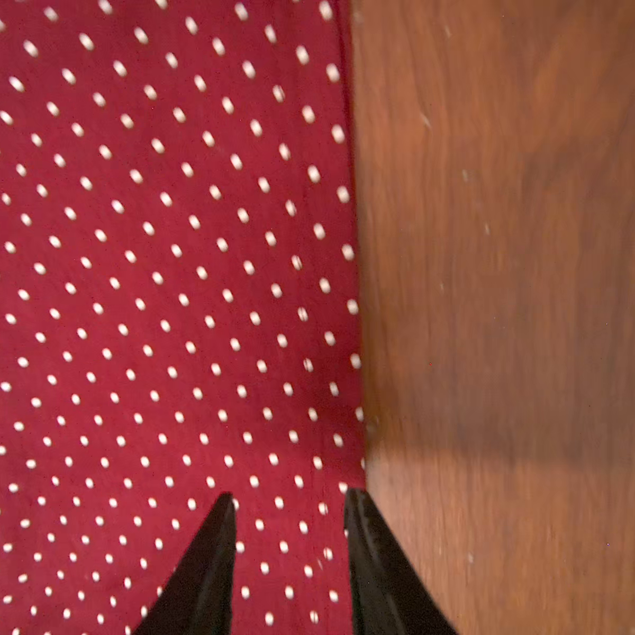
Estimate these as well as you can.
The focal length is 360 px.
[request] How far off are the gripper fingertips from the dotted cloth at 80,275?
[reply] 11.4 cm
